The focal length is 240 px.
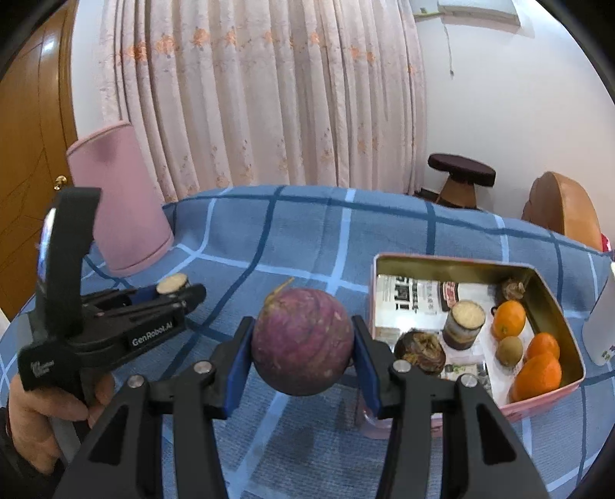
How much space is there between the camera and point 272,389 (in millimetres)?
159

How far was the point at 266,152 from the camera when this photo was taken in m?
1.079

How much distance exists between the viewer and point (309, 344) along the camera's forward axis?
85 millimetres

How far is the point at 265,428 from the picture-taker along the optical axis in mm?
133

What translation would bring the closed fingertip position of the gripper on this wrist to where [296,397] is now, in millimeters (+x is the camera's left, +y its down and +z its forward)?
(4, 63, 24)

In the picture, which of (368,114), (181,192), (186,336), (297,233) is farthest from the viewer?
(368,114)

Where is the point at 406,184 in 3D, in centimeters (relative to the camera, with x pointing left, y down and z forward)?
(-102.1, -76.3, 202.3)

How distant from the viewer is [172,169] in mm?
820

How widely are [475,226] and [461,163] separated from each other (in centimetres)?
180.7

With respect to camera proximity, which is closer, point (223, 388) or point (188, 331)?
point (223, 388)

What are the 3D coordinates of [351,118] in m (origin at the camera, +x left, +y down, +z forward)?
(-0.318, -0.910, 1.262)

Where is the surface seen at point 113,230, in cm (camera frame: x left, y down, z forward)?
(27.3, -4.7, 26.2)

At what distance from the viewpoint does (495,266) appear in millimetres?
184

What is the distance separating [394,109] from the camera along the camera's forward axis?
4.980 ft

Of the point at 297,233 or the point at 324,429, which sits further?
the point at 297,233

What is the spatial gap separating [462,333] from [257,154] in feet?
3.760

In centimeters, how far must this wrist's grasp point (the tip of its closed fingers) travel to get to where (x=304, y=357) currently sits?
4.6

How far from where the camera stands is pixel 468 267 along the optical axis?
195 millimetres

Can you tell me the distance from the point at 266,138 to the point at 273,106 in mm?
170

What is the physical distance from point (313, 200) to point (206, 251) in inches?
6.75

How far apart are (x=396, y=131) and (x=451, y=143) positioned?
70.1 centimetres

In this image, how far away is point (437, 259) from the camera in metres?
0.198

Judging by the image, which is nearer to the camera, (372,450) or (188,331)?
(372,450)

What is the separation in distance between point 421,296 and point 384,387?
172 mm

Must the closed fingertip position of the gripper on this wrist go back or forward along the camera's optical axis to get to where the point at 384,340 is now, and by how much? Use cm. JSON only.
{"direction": "forward", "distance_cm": 5.4}

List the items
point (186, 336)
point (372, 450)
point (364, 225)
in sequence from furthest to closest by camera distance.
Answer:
point (364, 225) → point (186, 336) → point (372, 450)

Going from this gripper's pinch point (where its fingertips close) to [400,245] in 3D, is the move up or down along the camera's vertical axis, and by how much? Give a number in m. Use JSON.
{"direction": "up", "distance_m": 0.057}
